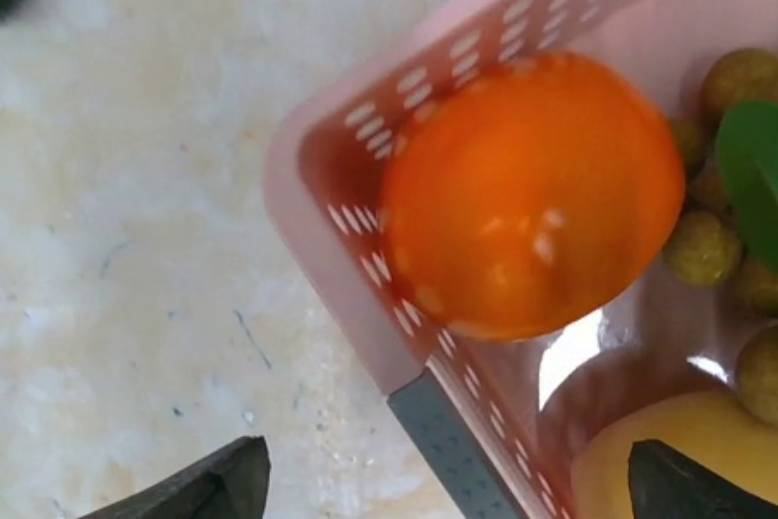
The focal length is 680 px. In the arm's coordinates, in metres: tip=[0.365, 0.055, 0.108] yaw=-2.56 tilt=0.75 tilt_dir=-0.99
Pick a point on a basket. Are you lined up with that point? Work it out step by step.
Basket: pixel (328, 153)
Where the gripper would land if it went straight down: (448, 433)
Offset right in the picture ≈ -0.030 m
Offset up in the picture ≈ 0.066 m
Picture right, in the arm's axes = (cos(yaw), sin(yaw)) = (cos(-2.56), sin(-2.56)) = (-0.836, -0.549)
Picture up, in the arm's axes = (-sin(yaw), cos(yaw)) = (0.549, -0.836)
Move = offset right × picture right + offset up × picture up = -0.030 × (-0.836, -0.549) + 0.066 × (0.549, -0.836) = (0.061, -0.039) m
Target = tip + move = (0.365, 0.055) + (0.061, -0.039) = (0.426, 0.016) m
Distance to move = √(0.061² + (-0.039)²) = 0.072 m
Lined up (within 0.02 m)? 0.072 ≥ 0.02, so no
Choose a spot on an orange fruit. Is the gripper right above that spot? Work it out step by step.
Orange fruit: pixel (531, 196)
Where the gripper would land if it went straight down: (448, 433)
Offset right in the picture ≈ 0.018 m
Offset up in the picture ≈ 0.055 m
Picture right, in the arm's axes = (cos(yaw), sin(yaw)) = (cos(-2.56), sin(-2.56)) = (-0.836, -0.549)
Picture up, in the arm's axes = (-sin(yaw), cos(yaw)) = (0.549, -0.836)
Move = offset right × picture right + offset up × picture up = 0.018 × (-0.836, -0.549) + 0.055 × (0.549, -0.836) = (0.015, -0.056) m
Target = tip + move = (0.365, 0.055) + (0.015, -0.056) = (0.380, -0.001) m
Distance to move = √(0.015² + (-0.056)²) = 0.058 m
Lined up (within 0.02 m)? 0.058 ≥ 0.02, so no
